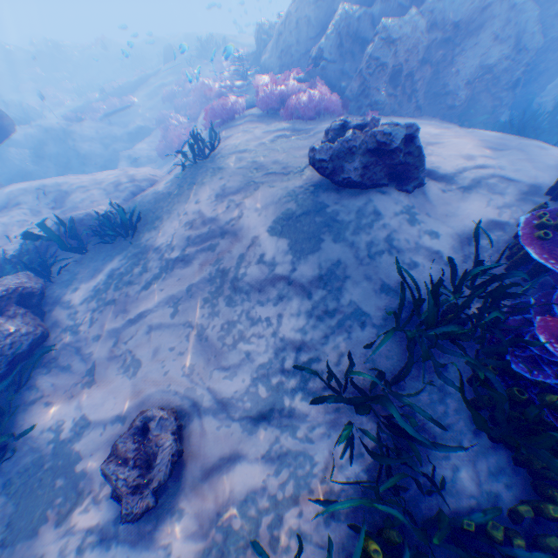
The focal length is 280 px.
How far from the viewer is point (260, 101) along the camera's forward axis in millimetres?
9078

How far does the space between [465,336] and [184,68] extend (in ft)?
85.1

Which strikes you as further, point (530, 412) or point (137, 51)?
point (137, 51)

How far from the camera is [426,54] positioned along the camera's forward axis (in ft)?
28.7

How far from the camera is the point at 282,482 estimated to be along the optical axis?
3.53 meters

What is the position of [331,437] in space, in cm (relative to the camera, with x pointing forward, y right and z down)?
(371, 70, 210)

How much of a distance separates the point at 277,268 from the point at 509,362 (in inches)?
130

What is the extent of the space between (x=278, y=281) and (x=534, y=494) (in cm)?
410

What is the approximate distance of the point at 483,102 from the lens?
964cm

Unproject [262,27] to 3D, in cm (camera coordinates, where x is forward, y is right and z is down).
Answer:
(1402, -81, -1264)

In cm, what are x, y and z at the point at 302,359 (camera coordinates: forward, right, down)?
(420, 35, 121)

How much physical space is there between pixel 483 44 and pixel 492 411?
428 inches

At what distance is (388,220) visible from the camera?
15.9ft

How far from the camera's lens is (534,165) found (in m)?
5.63

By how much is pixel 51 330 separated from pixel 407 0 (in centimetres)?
1393

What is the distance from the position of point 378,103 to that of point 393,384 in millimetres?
8492

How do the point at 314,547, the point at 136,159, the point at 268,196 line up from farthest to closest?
the point at 136,159 > the point at 268,196 > the point at 314,547

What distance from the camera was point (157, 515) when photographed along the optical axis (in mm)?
3504

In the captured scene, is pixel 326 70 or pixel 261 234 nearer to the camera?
pixel 261 234

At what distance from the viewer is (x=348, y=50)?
938 centimetres

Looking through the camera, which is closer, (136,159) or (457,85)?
(457,85)

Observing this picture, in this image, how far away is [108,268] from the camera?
21.4 ft

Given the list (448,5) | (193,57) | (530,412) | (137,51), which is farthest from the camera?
(137,51)
